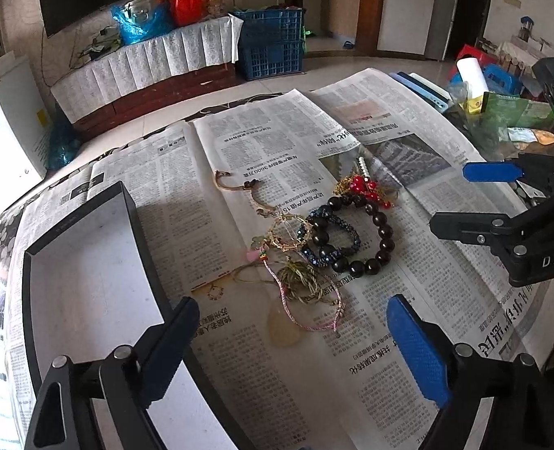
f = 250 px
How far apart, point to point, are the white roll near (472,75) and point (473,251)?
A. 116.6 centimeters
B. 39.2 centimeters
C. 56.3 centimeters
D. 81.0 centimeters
B.
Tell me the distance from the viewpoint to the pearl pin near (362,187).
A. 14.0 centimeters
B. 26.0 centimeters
B.
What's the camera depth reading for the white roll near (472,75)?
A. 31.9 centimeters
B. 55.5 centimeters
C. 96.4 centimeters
A.
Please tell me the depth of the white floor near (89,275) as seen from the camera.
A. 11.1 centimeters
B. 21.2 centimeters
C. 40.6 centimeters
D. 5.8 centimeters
B.
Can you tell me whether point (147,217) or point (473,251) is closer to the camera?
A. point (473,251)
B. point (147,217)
A.
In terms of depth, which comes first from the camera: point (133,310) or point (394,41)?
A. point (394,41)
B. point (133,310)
B.
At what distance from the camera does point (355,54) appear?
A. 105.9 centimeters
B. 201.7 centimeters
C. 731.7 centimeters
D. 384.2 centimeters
B.
